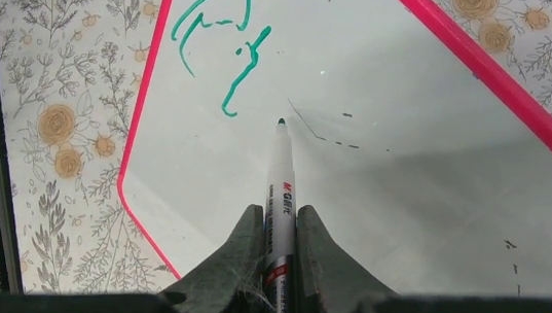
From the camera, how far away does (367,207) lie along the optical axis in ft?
0.64

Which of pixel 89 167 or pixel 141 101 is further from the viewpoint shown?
pixel 89 167

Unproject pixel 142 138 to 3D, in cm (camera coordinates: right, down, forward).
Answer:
(-9.1, -1.2, 30.3)

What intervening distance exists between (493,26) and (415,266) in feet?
0.94

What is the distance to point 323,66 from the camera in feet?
0.58

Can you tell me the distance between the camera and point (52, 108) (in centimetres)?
43.4

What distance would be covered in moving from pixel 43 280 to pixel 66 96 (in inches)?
6.86

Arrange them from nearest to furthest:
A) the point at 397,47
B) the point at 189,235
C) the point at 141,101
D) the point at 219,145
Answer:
the point at 397,47 < the point at 219,145 < the point at 141,101 < the point at 189,235

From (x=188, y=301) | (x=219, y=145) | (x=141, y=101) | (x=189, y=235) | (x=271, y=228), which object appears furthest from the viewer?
(x=189, y=235)

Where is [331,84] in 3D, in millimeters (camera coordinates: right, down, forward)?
(22, -29, 179)

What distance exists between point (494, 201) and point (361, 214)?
0.06 metres

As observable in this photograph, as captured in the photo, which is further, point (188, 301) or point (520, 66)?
point (520, 66)

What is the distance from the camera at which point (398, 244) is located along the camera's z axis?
19.0cm

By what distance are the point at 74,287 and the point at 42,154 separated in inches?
5.09

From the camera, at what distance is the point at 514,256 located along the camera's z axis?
15.7 cm

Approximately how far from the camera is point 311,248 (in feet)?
0.34

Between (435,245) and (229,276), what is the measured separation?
4.66 inches

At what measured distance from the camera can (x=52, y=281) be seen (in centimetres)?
40.7

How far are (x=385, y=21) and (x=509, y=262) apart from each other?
0.318 ft

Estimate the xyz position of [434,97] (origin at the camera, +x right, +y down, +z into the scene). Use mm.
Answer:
(54, -20, 152)

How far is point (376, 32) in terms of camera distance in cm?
15.6

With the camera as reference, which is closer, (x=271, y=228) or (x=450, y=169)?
(x=271, y=228)

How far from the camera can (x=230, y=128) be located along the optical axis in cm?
23.4
